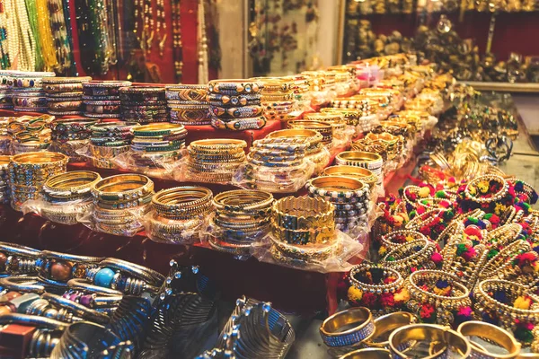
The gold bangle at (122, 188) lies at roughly 80.1 cm from the camera.
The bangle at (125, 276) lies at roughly 68.4 cm from the camera.
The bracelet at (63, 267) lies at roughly 71.5 cm from the camera.
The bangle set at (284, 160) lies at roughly 76.9 cm from the camera.
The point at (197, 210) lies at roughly 72.6 cm from the camera.
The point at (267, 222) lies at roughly 70.4 cm from the camera.
